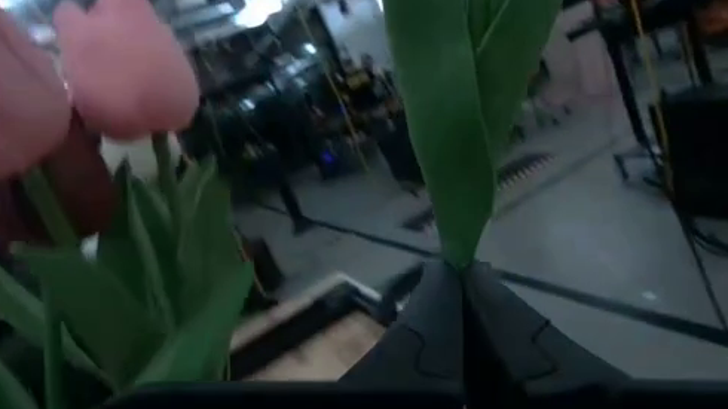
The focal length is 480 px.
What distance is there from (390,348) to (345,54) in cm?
519.3

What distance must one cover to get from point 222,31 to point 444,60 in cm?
531.4

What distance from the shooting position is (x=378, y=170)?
17.204ft

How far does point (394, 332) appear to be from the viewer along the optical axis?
2.82 inches

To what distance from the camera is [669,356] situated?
4.669 feet

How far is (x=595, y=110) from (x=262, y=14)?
3.408m

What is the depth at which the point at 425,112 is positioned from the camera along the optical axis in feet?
0.306

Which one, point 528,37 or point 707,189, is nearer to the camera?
point 528,37

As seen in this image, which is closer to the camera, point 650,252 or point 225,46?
point 650,252

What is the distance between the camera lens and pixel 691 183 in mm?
1932

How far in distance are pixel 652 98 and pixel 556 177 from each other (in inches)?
49.27

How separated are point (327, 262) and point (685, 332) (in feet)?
7.899

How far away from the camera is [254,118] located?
5.100 m

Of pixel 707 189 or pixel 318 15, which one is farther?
pixel 318 15

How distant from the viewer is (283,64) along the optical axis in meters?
5.024

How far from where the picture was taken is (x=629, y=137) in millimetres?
3183

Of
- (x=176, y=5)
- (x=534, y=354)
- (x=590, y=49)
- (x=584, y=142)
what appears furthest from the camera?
(x=176, y=5)

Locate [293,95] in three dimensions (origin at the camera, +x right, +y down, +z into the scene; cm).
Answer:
(-71.7, -112.6, 509.5)

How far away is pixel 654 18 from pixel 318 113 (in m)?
3.407

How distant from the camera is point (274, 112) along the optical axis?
5110 mm

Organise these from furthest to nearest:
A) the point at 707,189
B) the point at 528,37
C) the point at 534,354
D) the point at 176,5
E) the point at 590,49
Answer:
1. the point at 176,5
2. the point at 590,49
3. the point at 707,189
4. the point at 528,37
5. the point at 534,354

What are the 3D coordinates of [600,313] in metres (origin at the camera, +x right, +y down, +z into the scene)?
(0.913, 0.419, 1.774)

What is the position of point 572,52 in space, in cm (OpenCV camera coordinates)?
(194.1, -140.9, 428.0)
